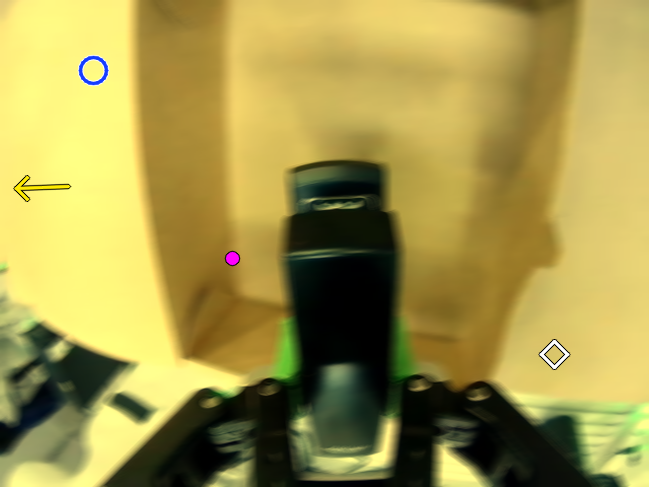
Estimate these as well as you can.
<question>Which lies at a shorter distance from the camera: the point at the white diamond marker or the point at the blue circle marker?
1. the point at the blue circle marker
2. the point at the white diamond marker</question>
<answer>1</answer>
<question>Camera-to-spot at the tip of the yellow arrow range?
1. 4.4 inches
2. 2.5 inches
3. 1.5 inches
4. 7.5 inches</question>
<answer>4</answer>
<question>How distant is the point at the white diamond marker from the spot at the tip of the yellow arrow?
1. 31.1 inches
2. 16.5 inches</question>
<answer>2</answer>
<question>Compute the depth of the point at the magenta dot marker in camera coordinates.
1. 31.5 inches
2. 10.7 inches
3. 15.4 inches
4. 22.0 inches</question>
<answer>2</answer>
